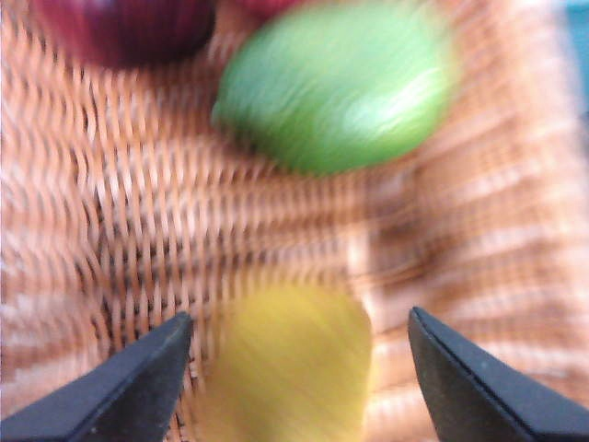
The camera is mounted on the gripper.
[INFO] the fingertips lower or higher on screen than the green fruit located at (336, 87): lower
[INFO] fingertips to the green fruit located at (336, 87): right 10 millimeters / up 64 millimeters / forward 28 millimeters
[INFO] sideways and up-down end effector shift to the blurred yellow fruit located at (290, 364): left 4 millimeters / down 7 millimeters
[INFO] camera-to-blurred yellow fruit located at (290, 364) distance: 116 millimeters
